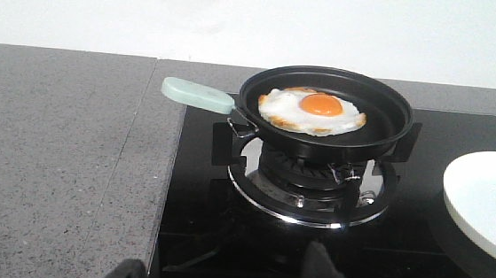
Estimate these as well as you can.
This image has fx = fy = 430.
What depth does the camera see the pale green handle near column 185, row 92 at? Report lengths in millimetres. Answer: Roughly 351 mm.
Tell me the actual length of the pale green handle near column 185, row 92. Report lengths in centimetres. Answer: I'd say 6.3 cm.
